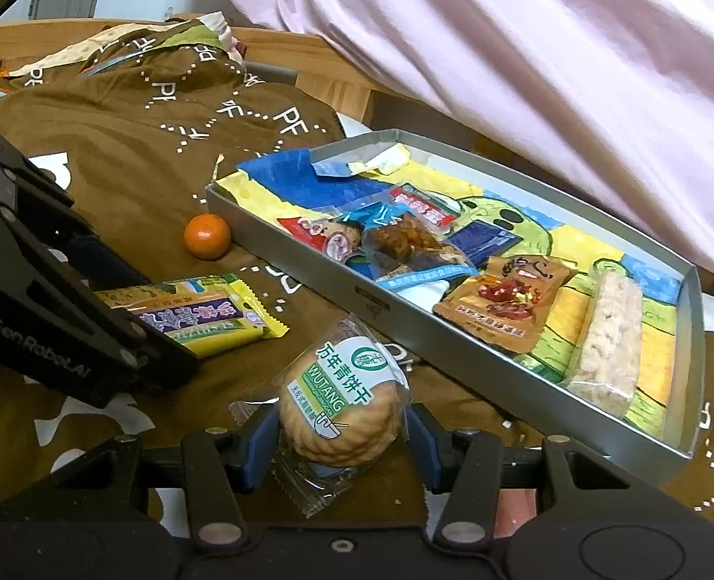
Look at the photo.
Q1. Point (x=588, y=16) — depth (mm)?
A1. I'd say 321 millimeters.

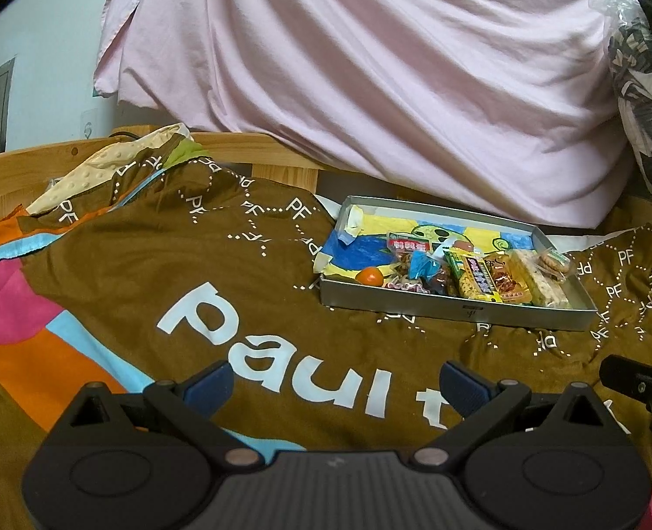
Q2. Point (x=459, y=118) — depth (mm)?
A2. I'd say 508 millimeters.

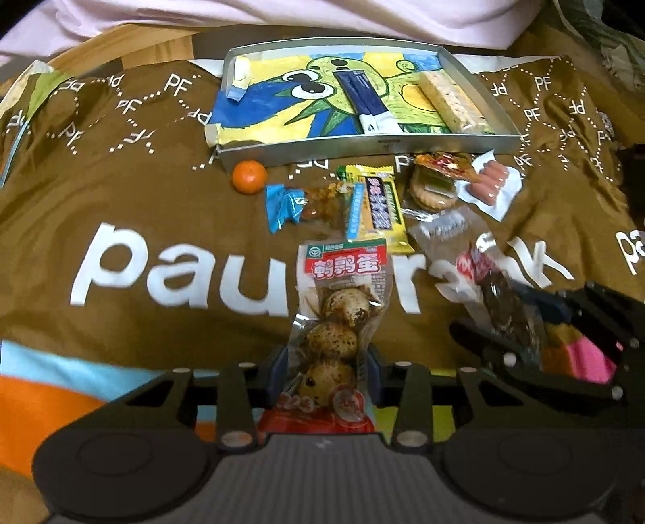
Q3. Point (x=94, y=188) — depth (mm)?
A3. I'd say 192 millimeters.

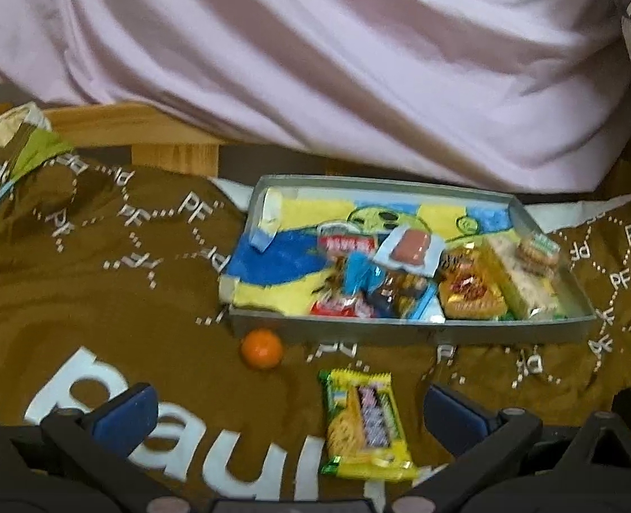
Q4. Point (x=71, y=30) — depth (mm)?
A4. I'd say 437 millimeters.

